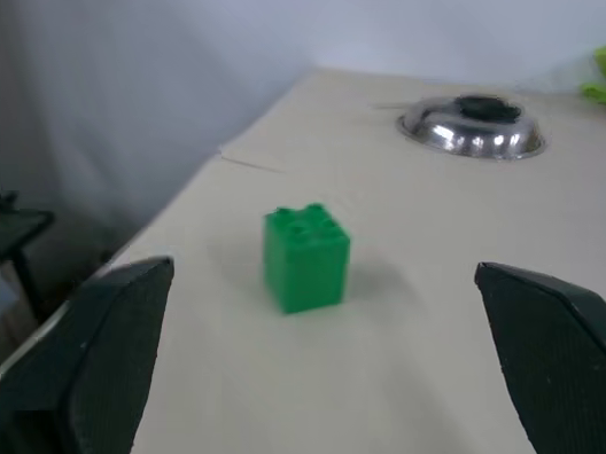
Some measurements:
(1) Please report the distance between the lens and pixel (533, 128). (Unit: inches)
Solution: That's 18.9in.
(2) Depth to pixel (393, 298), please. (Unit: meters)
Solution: Looks like 0.268m.
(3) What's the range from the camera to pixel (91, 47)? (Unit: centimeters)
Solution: Roughly 80.4cm.
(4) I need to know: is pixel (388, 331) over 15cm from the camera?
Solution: Yes
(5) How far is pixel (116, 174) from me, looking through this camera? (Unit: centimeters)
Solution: Pixel (116, 174) sits about 87.4cm away.
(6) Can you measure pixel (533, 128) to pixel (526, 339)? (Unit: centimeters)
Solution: Somewhere around 46.0cm.
